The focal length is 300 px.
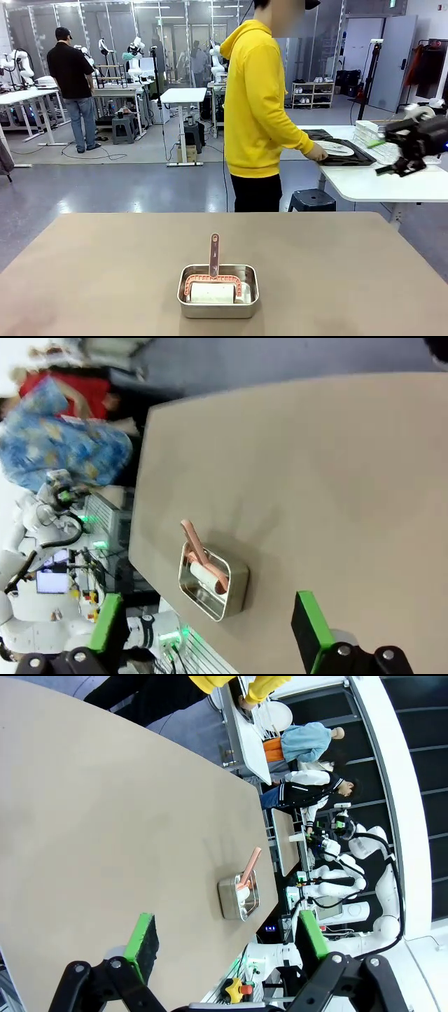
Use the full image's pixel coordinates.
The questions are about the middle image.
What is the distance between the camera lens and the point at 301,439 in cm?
50.0

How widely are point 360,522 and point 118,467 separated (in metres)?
1.436

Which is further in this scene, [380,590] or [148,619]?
[148,619]

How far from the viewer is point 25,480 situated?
1.271 metres

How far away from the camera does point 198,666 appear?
951 mm

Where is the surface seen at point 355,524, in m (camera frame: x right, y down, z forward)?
(0.189, 0.025, 0.407)

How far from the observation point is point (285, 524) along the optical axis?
1.686 feet

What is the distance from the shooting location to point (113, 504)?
1.978 m

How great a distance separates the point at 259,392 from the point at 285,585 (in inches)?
15.05

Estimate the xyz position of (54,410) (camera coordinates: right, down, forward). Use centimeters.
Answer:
(-87.2, -50.8, 133.9)

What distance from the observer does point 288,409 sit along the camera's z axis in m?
0.527

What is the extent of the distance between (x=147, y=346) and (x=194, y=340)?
1.518 meters

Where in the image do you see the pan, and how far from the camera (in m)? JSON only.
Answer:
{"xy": [235, 591], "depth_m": 0.548}

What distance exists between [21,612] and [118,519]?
79.12 inches

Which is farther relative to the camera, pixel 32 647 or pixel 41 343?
pixel 41 343

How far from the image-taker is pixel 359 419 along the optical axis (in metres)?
0.409

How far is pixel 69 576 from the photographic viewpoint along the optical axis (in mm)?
2838

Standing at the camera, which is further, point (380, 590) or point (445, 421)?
point (380, 590)
